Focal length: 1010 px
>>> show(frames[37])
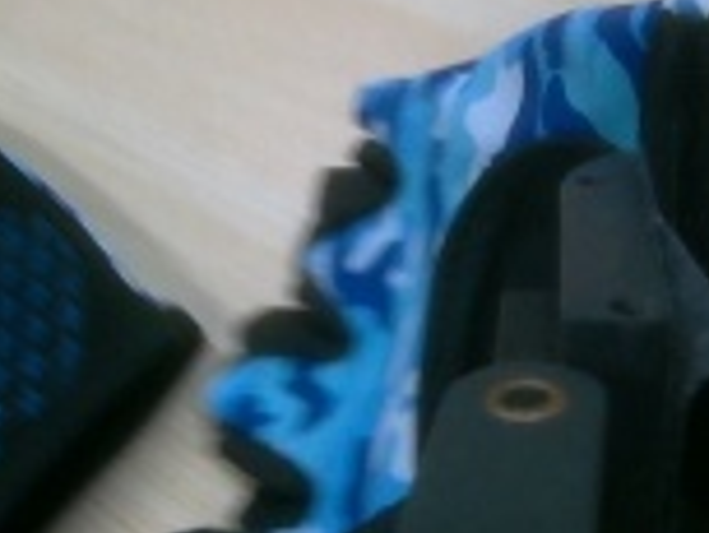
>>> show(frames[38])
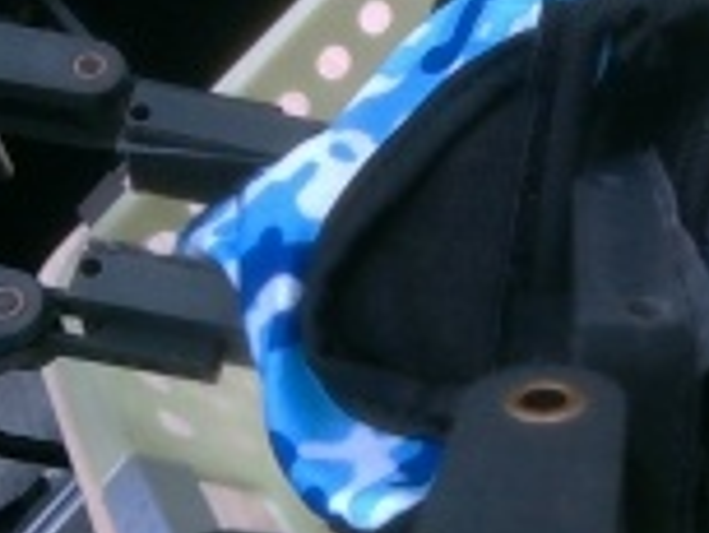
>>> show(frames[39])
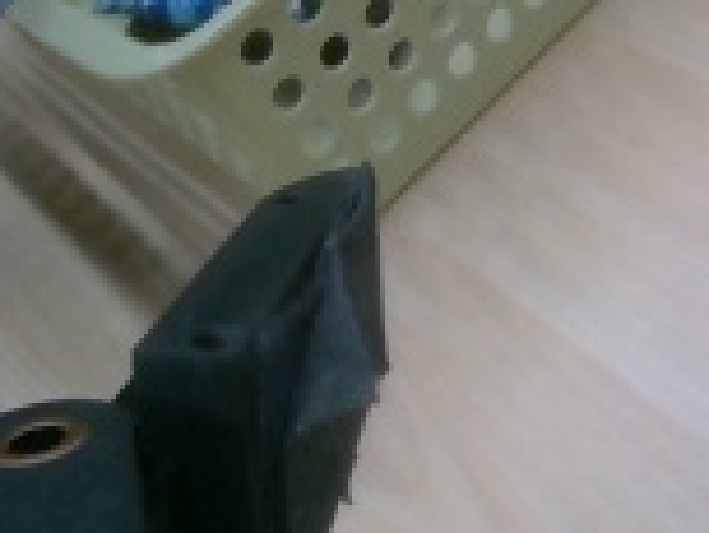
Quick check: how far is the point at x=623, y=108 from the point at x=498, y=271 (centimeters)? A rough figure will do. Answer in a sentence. It's about 6 cm.
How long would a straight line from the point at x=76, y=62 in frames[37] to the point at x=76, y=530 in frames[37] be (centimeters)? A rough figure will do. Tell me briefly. Roughly 10 cm in a straight line.
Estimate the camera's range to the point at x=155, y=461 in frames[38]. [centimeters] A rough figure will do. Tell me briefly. 21 cm from the camera.
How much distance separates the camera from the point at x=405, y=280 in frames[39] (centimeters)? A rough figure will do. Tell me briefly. Around 27 cm.
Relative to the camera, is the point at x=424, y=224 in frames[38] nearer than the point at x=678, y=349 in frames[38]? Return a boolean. false
